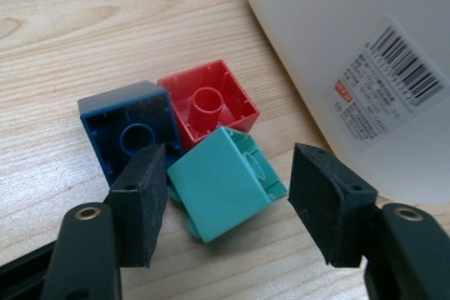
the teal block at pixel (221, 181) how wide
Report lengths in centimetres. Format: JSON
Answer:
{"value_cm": 3.3}
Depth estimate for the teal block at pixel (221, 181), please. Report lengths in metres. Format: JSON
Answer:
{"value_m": 0.092}
